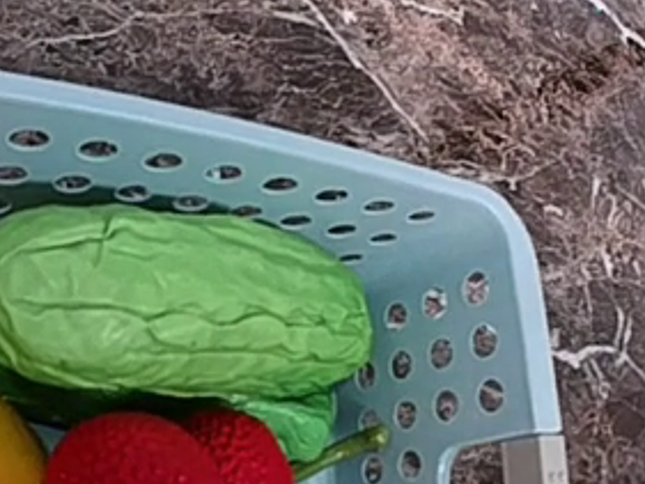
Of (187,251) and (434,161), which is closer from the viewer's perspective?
(187,251)

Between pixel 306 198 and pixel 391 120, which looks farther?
pixel 391 120

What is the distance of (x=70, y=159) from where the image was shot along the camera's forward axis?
15.7 cm

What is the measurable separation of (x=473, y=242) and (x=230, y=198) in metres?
0.07

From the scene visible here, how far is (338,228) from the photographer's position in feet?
0.68

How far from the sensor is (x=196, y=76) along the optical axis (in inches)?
10.67

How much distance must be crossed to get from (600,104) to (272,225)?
1.042ft

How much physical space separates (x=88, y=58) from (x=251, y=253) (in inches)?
4.65

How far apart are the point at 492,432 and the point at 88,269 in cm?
11.5

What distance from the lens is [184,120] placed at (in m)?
0.15

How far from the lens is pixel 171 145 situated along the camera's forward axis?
159 mm

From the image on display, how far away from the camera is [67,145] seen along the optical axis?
0.15 metres

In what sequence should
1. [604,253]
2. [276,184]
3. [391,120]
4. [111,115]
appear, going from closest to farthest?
[111,115], [276,184], [391,120], [604,253]

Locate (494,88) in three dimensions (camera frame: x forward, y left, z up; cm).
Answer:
(38.2, -8.6, 7.7)

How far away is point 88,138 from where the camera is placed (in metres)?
0.15

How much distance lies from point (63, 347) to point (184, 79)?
152 mm

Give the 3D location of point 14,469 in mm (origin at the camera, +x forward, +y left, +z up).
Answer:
(147, 62, -46)

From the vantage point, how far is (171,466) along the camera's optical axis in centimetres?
14.2

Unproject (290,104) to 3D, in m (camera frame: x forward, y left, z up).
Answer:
(0.294, 0.011, 0.052)

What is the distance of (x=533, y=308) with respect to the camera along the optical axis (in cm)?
20.3

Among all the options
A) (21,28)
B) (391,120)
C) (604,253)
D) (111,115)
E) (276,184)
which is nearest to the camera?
(111,115)

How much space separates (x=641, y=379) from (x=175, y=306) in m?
0.31

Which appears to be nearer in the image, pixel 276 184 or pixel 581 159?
pixel 276 184
